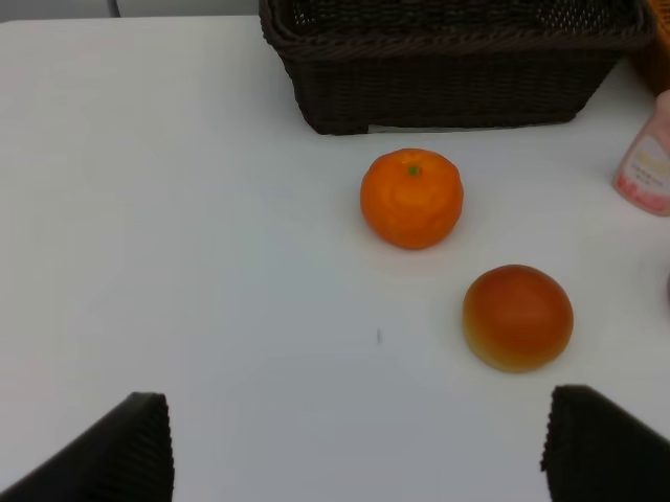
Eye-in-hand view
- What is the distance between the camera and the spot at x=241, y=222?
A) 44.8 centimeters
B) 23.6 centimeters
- A)
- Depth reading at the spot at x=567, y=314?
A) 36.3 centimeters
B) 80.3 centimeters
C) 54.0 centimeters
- A)
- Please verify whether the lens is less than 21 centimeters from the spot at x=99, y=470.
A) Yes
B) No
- A)
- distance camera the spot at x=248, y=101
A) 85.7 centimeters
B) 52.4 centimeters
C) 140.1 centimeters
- B)
